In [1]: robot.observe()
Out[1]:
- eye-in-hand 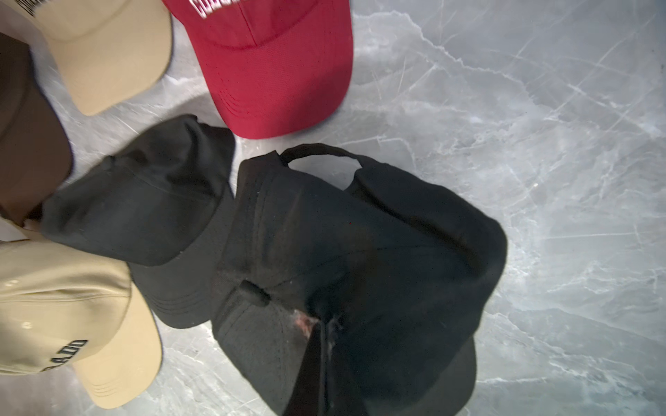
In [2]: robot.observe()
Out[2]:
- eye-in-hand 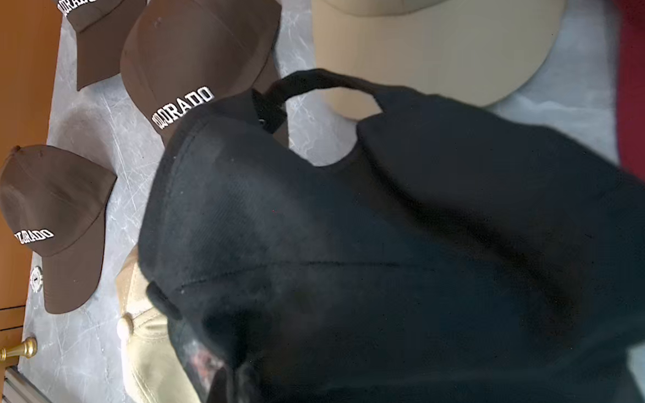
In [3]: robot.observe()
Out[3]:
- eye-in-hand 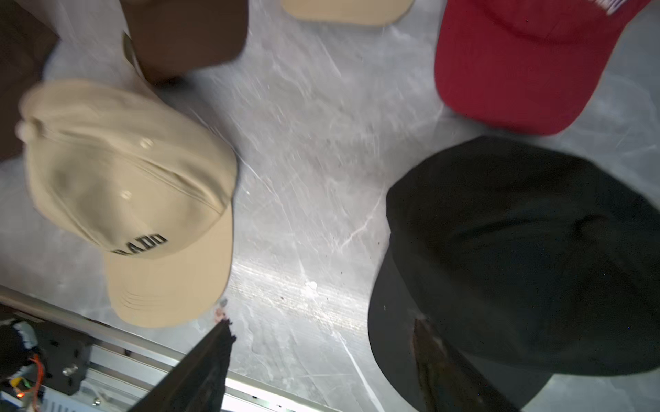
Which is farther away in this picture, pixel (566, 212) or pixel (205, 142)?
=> Pixel (205, 142).
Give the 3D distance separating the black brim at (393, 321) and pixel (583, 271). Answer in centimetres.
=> 15.4 centimetres.
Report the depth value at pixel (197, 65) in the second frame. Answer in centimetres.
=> 30.8 centimetres.
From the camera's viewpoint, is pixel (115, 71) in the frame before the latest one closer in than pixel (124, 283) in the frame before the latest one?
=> No.
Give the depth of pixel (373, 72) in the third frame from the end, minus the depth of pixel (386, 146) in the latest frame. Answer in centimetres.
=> -3.6 centimetres.
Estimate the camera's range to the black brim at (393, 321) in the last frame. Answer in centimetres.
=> 24.4 centimetres.
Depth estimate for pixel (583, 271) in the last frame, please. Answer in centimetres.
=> 14.5 centimetres.
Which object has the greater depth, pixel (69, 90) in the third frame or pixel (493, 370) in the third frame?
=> Pixel (493, 370) in the third frame.
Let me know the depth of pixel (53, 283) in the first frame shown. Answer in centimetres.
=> 26.8 centimetres.
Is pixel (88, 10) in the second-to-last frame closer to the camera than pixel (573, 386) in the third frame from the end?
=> No.
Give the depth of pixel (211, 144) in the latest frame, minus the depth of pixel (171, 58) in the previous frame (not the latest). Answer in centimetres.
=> -5.1 centimetres.
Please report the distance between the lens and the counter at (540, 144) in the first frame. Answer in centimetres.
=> 20.7 centimetres.
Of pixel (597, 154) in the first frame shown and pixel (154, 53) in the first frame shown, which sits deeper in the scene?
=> Pixel (154, 53) in the first frame shown.
